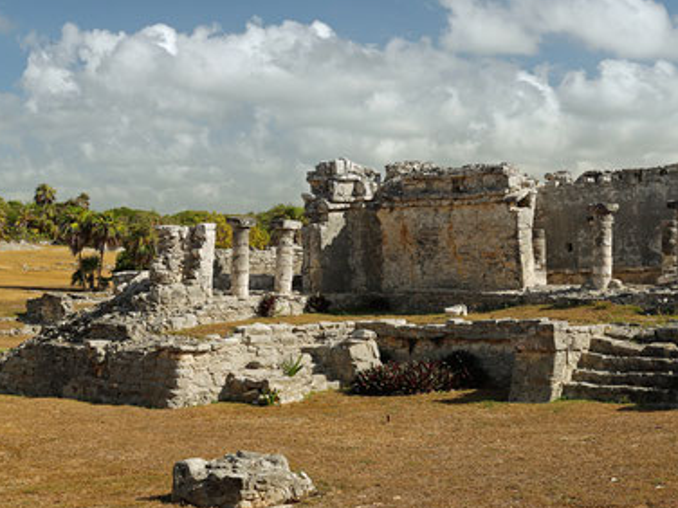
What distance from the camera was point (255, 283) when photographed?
1323 inches

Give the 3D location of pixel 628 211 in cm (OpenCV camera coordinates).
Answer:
(1132, -166, 3417)

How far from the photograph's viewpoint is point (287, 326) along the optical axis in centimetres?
1987

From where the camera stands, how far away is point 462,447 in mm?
11835

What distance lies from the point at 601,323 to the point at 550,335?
389cm

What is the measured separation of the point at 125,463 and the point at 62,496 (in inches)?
68.8

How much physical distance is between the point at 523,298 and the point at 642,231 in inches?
428

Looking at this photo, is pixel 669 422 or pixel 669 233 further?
pixel 669 233

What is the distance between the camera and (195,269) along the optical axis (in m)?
27.5

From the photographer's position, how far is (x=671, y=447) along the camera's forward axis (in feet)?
34.3

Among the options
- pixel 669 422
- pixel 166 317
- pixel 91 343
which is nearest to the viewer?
pixel 669 422

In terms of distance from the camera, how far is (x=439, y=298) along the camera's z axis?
92.3 ft

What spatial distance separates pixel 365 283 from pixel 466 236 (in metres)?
4.60

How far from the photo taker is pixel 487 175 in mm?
28474

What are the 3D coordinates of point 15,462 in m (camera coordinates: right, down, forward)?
(-4.40, 2.84, 12.18)

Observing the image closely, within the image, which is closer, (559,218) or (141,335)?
(141,335)

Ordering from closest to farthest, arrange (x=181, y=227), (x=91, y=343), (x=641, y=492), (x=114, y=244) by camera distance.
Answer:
(x=641, y=492)
(x=91, y=343)
(x=181, y=227)
(x=114, y=244)

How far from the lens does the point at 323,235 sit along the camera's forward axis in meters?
31.1

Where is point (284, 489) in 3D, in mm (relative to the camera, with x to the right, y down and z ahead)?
(-567, 2435, 9130)

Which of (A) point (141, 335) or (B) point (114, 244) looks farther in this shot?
(B) point (114, 244)

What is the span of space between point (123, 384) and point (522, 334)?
8.03m

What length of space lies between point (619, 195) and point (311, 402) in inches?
860

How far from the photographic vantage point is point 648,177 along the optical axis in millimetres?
33615
